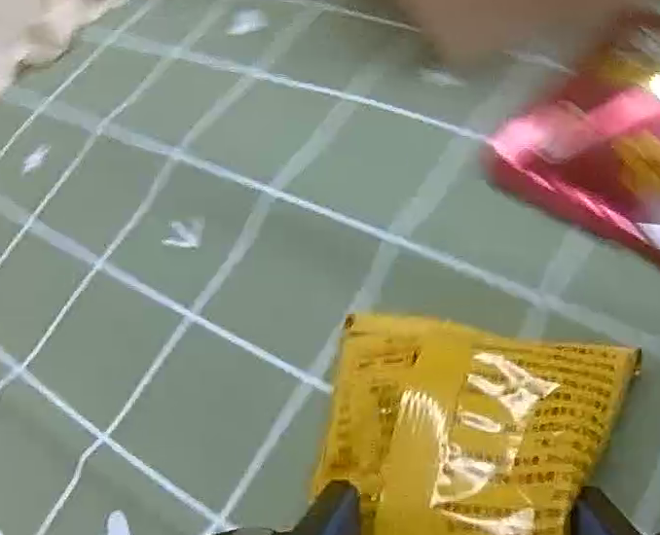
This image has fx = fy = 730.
closer: the yellow snack packet near <475, 492> or the spot at <520, 261> - the yellow snack packet near <475, 492>
nearer the camera, the spot at <36, 226> or the spot at <441, 249> - the spot at <441, 249>
camera range to the spot at <246, 34> - 30 cm
depth difference (the spot at <466, 25> farther than the spot at <332, 336>) - 4 cm
the spot at <568, 533> camera range - 13 cm
point-to-point distance the yellow snack packet near <475, 492>–the spot at <332, 336> - 8 cm
